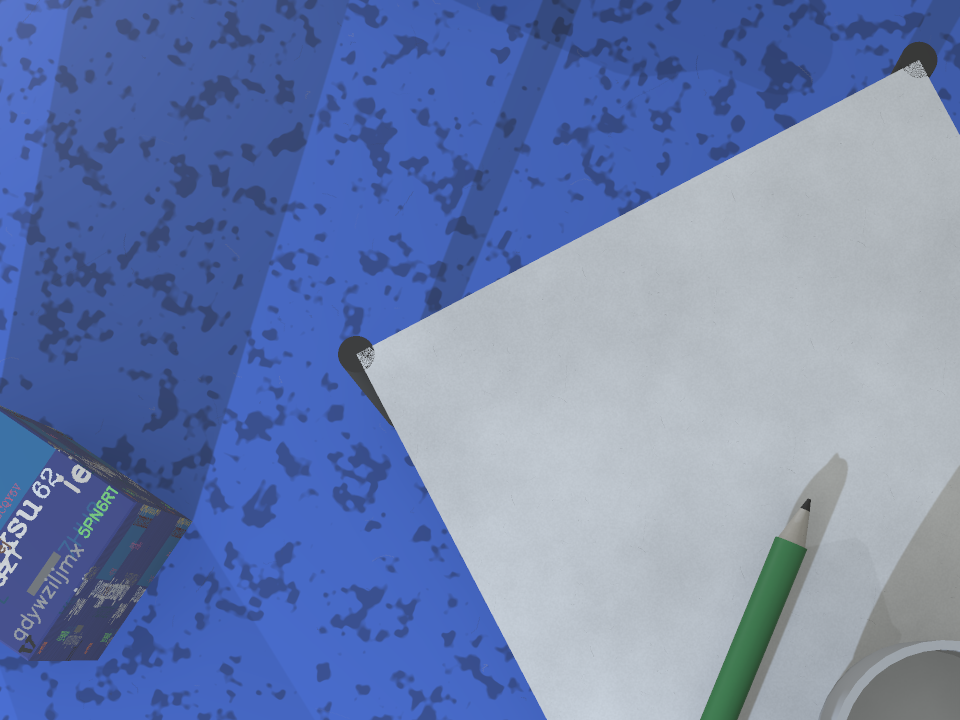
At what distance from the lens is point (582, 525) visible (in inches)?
50.40

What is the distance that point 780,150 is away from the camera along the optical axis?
4.228 ft

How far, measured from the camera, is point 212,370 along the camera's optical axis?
1.61m

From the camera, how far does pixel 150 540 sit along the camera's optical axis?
1.51 metres

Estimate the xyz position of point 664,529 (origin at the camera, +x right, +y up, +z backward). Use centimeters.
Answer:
(6.3, -5.8, -127.9)

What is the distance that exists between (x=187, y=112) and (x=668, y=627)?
438mm

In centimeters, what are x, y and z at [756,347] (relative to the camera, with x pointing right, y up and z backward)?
(9.5, 0.4, -128.3)

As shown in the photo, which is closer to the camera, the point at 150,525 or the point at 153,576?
the point at 150,525

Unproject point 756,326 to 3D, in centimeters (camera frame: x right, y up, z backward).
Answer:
(9.6, 1.2, -128.4)

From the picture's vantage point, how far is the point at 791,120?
1.61 m

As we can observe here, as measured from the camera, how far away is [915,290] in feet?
4.21

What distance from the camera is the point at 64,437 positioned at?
156.2cm

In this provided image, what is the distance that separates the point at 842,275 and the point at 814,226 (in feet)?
0.06

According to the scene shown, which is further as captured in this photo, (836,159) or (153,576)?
(153,576)

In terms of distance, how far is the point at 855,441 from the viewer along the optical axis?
1280 mm

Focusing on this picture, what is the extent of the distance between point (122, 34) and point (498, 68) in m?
0.17

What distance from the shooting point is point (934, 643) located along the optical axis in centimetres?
118.9

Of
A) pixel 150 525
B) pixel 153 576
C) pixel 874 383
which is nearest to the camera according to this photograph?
pixel 874 383

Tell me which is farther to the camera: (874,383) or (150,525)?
(150,525)

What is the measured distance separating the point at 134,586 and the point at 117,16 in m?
0.25

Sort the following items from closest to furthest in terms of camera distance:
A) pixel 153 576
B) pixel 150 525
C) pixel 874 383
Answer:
pixel 874 383 → pixel 150 525 → pixel 153 576

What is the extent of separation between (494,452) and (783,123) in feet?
1.23

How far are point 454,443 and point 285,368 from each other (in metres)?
0.33
